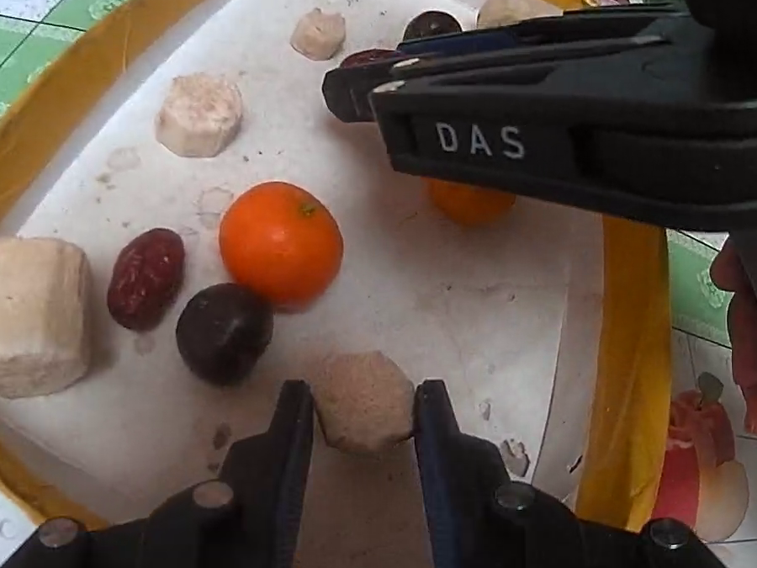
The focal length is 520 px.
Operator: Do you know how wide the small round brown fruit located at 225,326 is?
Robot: 2.3 cm.
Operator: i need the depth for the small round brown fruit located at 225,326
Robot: 12.5 cm.
